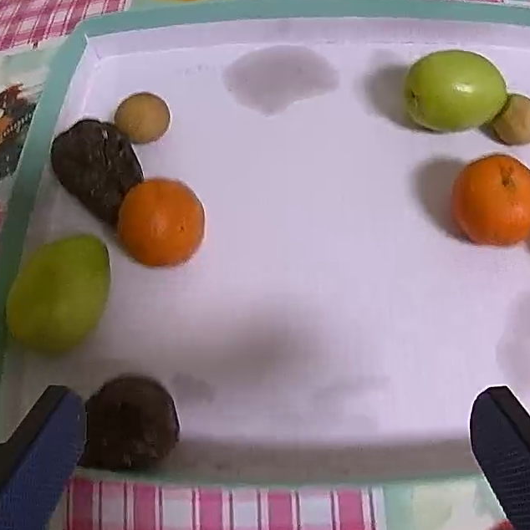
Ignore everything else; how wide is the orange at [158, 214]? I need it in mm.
34 mm
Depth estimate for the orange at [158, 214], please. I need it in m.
0.191 m
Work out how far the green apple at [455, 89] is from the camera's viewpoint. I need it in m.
0.209 m
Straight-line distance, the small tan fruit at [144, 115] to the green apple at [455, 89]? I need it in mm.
142 mm
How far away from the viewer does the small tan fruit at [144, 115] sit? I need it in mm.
230 mm
